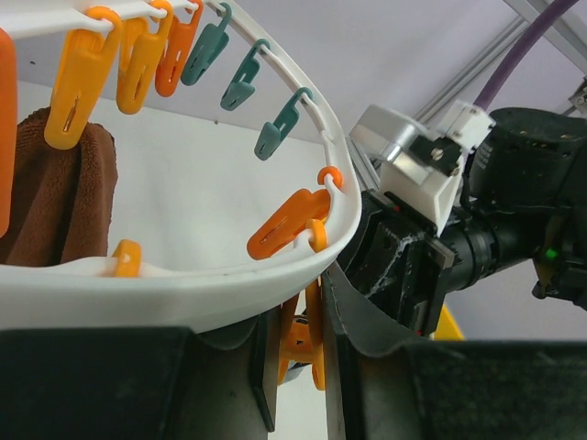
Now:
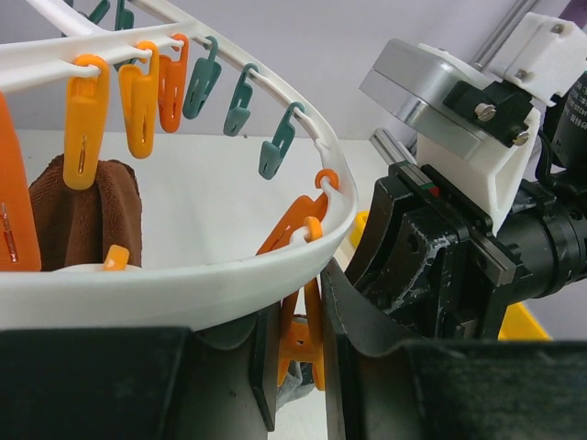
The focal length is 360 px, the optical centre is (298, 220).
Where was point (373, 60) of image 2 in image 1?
[354, 70]
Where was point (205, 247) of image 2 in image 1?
[161, 229]
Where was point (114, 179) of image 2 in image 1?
[99, 144]
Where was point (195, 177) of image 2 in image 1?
[159, 155]
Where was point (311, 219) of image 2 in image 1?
[315, 222]
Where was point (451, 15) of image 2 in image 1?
[432, 43]
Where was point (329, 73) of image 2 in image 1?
[310, 75]
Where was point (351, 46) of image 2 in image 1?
[336, 53]
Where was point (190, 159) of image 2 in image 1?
[156, 136]
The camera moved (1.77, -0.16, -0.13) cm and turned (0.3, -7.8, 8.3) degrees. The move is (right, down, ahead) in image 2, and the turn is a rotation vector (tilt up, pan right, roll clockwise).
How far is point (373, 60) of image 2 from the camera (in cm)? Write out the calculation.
Match in image 1: (354, 70)
Lens distortion: small
With the camera's turn undone = (354, 70) rotated by (-0.3, 7.8, -8.3) degrees = (382, 58)
Disparity in x = 382 − 373 = 9 px, too small to triangulate
Depth by eye ≈ 75.9 cm
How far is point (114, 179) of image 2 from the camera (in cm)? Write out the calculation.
Match in image 1: (99, 144)
Lens distortion: small
With the camera's turn undone = (99, 144) rotated by (-0.3, 7.8, -8.3) degrees = (151, 175)
Disparity in x = 151 − 114 = 37 px
Pixels from centre = 151 − 298 = -147 px
Depth = (focal length × move right − pixels from centre × move ahead) / disparity = (360 × 1.77 − (-147) × (-0.13)) / 37 = (637.2 − 19.11) / 37 = 618.09 / 37 = 16.7 cm
